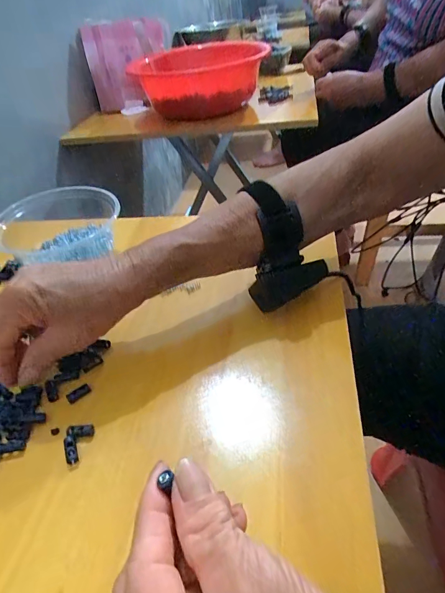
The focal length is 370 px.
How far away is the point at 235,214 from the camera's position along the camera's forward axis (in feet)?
1.006

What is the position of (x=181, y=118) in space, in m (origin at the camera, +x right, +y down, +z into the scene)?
(-0.090, -0.393, 0.812)

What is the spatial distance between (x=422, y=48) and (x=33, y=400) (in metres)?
0.882

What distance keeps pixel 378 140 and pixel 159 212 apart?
1.461 m

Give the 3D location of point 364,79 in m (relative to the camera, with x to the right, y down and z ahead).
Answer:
(0.301, -0.459, 0.781)

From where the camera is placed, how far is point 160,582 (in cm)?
13.3

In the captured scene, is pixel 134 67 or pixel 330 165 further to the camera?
pixel 134 67

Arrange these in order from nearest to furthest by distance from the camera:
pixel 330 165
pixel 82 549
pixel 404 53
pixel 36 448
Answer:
pixel 82 549 < pixel 36 448 < pixel 330 165 < pixel 404 53

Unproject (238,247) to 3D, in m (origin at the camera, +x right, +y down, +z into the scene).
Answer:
(0.014, -0.042, 0.311)

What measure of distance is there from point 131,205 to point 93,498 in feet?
4.651

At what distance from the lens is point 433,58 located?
2.241ft

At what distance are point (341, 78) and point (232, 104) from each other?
0.802 feet

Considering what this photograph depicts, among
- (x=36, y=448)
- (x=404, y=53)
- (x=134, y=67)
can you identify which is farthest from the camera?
(x=134, y=67)

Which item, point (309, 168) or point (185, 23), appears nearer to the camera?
point (309, 168)

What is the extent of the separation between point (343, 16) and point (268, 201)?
1.719 meters

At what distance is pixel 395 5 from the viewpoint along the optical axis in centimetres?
79.3

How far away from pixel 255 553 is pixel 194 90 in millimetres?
807

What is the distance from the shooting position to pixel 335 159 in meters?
0.308

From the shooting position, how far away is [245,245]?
0.312 m

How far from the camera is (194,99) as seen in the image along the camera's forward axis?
77.2 centimetres

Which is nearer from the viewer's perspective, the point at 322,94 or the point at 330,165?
the point at 330,165

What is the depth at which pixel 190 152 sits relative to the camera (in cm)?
94.2

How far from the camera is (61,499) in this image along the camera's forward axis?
240mm
